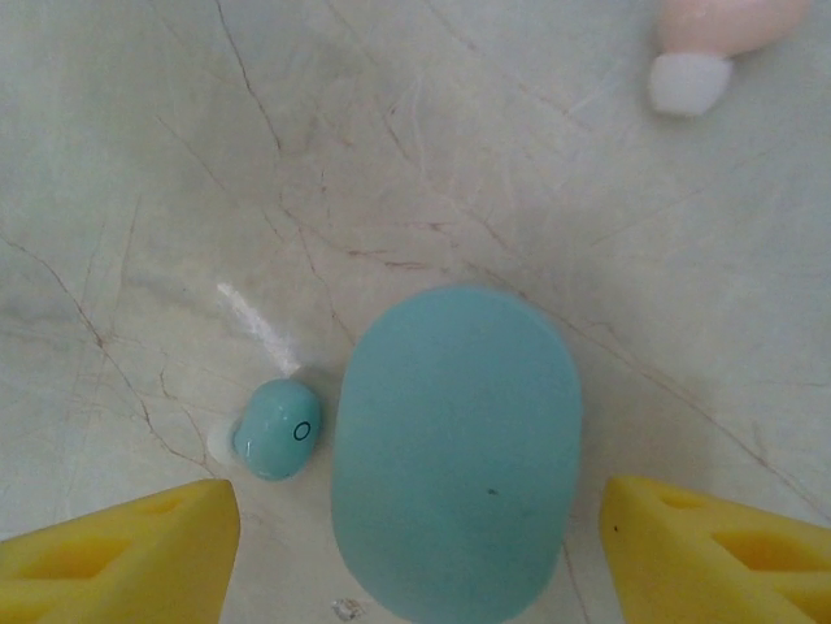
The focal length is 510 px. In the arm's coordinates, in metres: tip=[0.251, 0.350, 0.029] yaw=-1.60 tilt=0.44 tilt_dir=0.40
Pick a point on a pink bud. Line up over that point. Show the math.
Pink bud: pixel (727, 24)
Where the gripper would land: (417, 506)
Error right in the image ≈ 0.051 m
Error up in the image ≈ 0.081 m
Image right, in the arm's axes = (cos(yaw), sin(yaw)) = (cos(-1.60), sin(-1.60)) = (-0.029, -1.000)
Image up, in the arm's axes = (-sin(yaw), cos(yaw)) = (1.000, -0.029)
Move = error right × image right + error up × image up = 0.051 × (-0.029, -1.000) + 0.081 × (1.000, -0.029) = (0.080, -0.053) m
Goal = tip + move = (0.251, 0.350) + (0.080, -0.053) = (0.331, 0.297) m
Length of the move = √(0.080² + (-0.053)²) = 0.096 m
Lined up before the move (within 0.02 m)? 0.096 ≥ 0.02, so no
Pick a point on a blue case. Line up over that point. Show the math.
Blue case: pixel (455, 449)
Where the gripper would land: (417, 506)
Error right in the image ≈ 0.008 m
Error up in the image ≈ 0.013 m
Image right, in the arm's axes = (cos(yaw), sin(yaw)) = (cos(-1.60), sin(-1.60)) = (-0.029, -1.000)
Image up, in the arm's axes = (-sin(yaw), cos(yaw)) = (1.000, -0.029)
Move = error right × image right + error up × image up = 0.008 × (-0.029, -1.000) + 0.013 × (1.000, -0.029) = (0.013, -0.008) m
Goal = tip + move = (0.251, 0.350) + (0.013, -0.008) = (0.264, 0.342) m
Length of the move = √(0.013² + (-0.008)²) = 0.015 m
Lined up before the move (within 0.02 m)? 0.015 < 0.02, so yes
